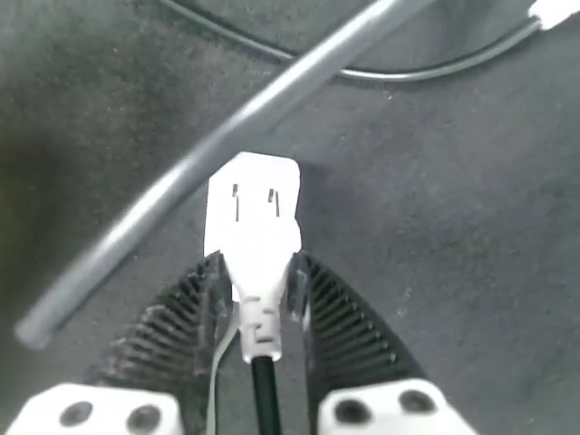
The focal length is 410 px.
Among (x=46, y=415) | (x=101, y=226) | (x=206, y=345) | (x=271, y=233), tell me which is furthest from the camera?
(x=101, y=226)

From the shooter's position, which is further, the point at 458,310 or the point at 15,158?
the point at 458,310

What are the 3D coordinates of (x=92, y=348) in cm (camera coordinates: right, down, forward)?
(-8.9, 6.3, 19.0)

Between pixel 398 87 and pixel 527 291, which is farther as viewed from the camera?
pixel 527 291

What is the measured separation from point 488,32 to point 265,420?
130 mm

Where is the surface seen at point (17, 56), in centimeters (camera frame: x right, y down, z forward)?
(-8.7, -5.1, 13.4)

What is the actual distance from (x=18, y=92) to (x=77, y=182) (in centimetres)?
3.5

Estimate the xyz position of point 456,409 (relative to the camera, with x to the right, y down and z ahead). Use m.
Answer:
(0.083, 0.096, 0.200)

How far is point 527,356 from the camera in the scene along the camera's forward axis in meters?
0.18

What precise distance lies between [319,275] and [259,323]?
2.3cm

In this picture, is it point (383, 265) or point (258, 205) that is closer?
point (258, 205)

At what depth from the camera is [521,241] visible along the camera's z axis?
0.16 metres

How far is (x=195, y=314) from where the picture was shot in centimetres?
10.2

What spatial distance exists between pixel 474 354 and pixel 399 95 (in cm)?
12.2

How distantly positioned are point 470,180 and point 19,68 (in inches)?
6.24

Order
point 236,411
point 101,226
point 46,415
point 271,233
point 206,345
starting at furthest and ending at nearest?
point 236,411 → point 101,226 → point 271,233 → point 206,345 → point 46,415

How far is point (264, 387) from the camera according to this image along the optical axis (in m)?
0.11

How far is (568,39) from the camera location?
5.02 inches

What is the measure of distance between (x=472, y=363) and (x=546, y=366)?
3.1 centimetres

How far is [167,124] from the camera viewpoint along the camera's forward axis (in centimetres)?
14.3

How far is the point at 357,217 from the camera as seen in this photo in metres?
0.16

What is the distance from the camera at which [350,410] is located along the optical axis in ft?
0.26

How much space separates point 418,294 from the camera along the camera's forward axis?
0.567ft
